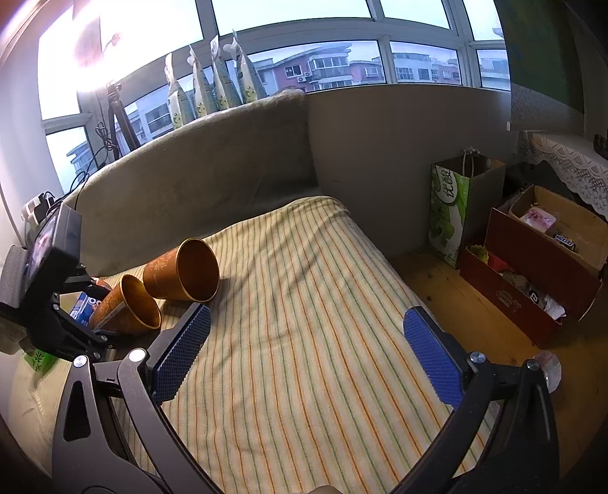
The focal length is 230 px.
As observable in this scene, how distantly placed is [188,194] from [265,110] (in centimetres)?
20.0

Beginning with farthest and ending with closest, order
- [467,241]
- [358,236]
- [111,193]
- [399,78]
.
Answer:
[399,78] > [467,241] > [111,193] > [358,236]

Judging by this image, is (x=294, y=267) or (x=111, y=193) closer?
(x=294, y=267)

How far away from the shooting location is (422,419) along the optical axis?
0.100m

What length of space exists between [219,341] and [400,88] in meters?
0.512

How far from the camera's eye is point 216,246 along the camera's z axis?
0.334 meters

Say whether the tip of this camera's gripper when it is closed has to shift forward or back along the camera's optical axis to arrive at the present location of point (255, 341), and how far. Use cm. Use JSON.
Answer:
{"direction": "forward", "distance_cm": 5.9}

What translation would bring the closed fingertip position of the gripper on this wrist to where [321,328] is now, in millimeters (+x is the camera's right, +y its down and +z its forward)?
(13, 36, 54)

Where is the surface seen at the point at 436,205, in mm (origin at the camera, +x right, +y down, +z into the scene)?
(314, -83, 495)

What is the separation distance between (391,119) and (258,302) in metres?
0.409

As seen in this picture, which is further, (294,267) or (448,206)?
(448,206)

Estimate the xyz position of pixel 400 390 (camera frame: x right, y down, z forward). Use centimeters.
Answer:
(6.3, 9.8, 12.1)

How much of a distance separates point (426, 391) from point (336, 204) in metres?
0.292

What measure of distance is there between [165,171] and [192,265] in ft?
0.691

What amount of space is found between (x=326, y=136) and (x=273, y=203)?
0.158 m

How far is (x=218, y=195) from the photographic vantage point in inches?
15.61

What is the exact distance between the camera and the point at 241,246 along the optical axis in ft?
1.036

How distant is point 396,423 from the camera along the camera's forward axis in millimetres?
103

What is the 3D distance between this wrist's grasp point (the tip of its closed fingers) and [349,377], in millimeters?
67

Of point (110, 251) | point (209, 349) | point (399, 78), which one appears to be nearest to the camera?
point (209, 349)

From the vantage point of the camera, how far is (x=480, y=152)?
1.557 ft

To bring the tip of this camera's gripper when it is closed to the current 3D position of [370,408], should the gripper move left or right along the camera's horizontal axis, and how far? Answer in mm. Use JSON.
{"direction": "right", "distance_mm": 41}

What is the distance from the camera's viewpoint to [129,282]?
0.215 meters

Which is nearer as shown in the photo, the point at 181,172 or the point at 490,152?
the point at 181,172

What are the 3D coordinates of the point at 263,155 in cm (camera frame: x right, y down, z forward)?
(-7.2, -14.8, 38.5)

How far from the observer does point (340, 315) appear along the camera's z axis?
0.190 meters

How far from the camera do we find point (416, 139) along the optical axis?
0.429 metres
